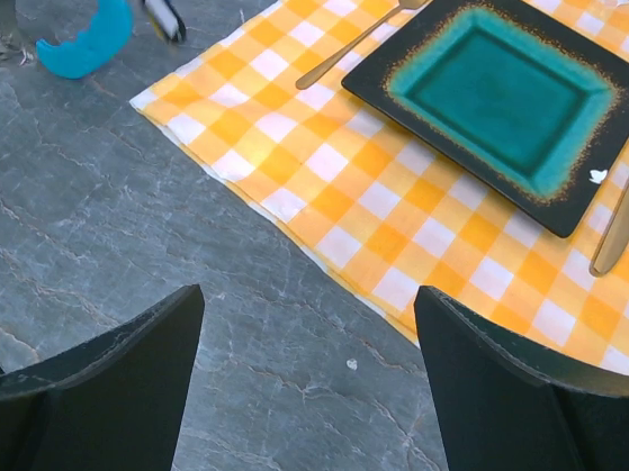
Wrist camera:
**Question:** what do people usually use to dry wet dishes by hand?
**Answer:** a dish towel

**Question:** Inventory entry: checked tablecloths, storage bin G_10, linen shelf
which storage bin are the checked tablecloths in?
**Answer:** G_10

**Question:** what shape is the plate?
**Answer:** square, rounded corners

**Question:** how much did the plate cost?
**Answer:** Can't tell the plate's price from a photo.

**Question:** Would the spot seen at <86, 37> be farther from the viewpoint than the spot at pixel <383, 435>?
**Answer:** Yes

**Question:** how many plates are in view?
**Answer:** just one

